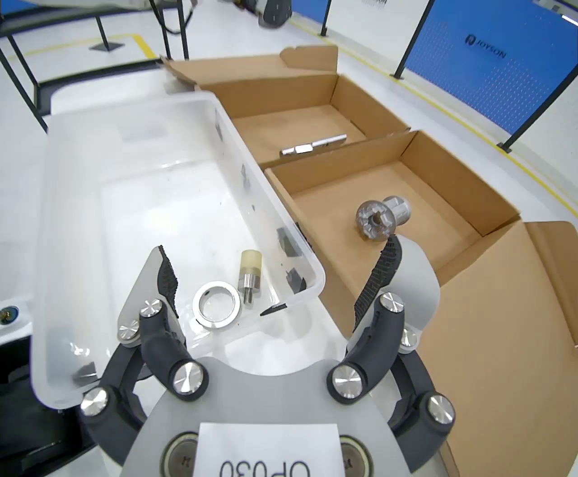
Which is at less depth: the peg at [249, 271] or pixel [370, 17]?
peg at [249, 271]

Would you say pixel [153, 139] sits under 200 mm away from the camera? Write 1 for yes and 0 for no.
0

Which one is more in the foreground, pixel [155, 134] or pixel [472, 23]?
pixel [155, 134]

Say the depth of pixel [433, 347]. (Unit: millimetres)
183

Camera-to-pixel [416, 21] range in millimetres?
2212

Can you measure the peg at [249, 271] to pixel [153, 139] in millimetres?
229

